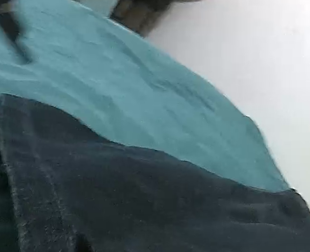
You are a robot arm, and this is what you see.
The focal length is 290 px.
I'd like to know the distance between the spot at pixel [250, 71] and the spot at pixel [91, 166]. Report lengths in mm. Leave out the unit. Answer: 1337
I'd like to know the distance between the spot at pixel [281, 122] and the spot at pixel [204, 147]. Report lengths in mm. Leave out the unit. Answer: 999
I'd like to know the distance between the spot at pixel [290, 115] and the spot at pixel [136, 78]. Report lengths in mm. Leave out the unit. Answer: 1063
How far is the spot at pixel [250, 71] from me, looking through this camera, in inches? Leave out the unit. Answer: 54.1
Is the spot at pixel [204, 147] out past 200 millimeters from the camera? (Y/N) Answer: Y
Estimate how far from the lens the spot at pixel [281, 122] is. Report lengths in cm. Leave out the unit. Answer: 126.2
